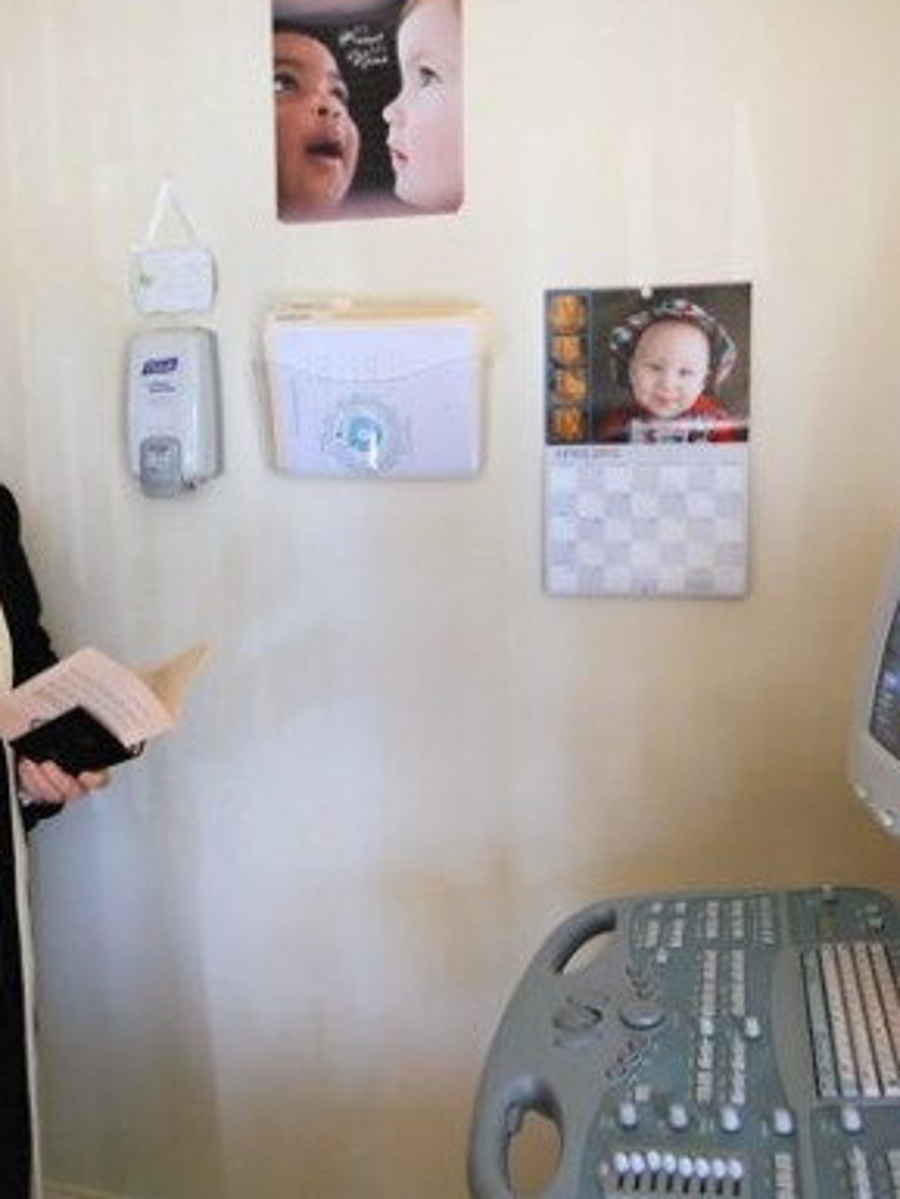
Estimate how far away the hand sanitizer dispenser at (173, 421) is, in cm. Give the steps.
Opposite edges: (166, 326), (176, 497)
Real size ≈ 26.0 cm
Size in pixels = √((176 - 166)² + (497 - 326)²) = 171 px
Focal length ≈ 1110 px
Distance from the camera = focal length × real size / size in pixels = 1110 × 26.0 / 171 = 168.8 cm
